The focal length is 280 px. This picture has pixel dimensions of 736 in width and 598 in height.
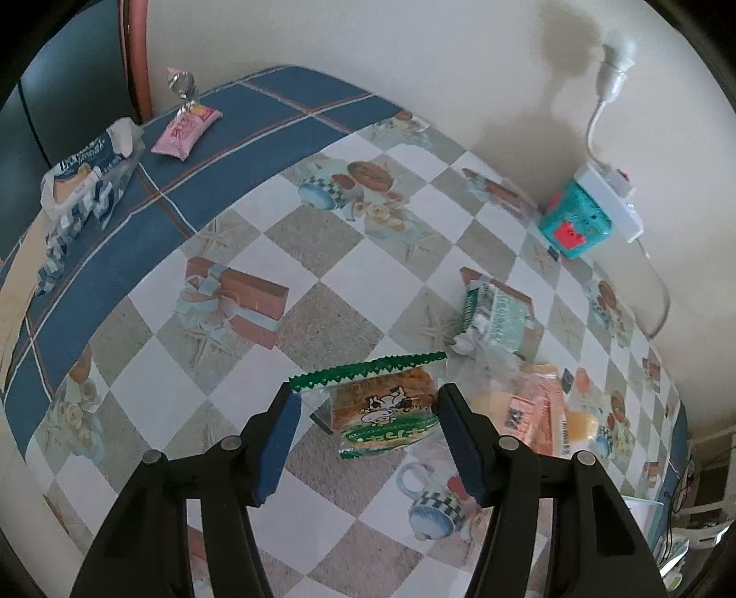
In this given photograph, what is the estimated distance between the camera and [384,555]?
5.91 inches

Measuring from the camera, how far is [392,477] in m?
0.176

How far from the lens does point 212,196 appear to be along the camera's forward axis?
22.5 cm

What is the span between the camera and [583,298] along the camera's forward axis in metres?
0.299

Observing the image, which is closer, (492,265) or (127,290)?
(127,290)

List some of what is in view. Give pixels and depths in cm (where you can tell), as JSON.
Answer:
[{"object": "pink packet", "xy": [186, 131], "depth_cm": 21.9}, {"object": "tissue pack", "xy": [81, 184]}]

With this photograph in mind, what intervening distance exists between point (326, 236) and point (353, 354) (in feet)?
0.346

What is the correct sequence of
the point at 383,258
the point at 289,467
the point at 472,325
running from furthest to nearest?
the point at 383,258 → the point at 472,325 → the point at 289,467

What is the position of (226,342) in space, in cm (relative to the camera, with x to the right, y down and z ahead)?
(-10.1, 1.8, 18.4)

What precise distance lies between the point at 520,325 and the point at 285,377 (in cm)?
19.3

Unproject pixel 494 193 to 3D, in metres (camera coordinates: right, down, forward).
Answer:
(0.171, -0.164, 0.326)

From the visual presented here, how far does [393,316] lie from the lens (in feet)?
0.729

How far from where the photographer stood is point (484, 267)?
267 mm

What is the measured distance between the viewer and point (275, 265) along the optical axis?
21.5cm

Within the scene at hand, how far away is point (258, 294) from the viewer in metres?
0.203

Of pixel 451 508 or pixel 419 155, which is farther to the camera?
pixel 419 155

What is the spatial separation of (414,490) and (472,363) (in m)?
0.113

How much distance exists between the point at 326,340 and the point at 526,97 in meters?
0.396
